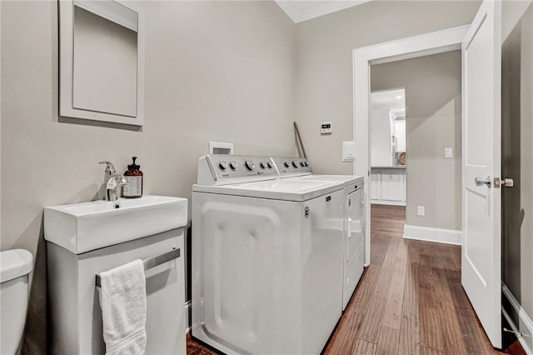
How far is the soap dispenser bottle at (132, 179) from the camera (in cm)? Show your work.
Edge pixels: (133, 156), (132, 198)
Physical size ≈ 19.8 cm
Size in the image = √((133 - 132)² + (198 - 156)²) = 42 px
Focal length ≈ 270 px
Distance = focal length · physical size / size in the image = 270 · 19.8 / 42 = 127.3 cm
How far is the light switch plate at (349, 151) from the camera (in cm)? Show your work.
Edge pixels: (348, 140), (348, 161)
Physical size ≈ 19.8 cm
Size in the image = 161 - 140 = 21 px
Distance = focal length · physical size / size in the image = 270 · 19.8 / 21 = 254.6 cm
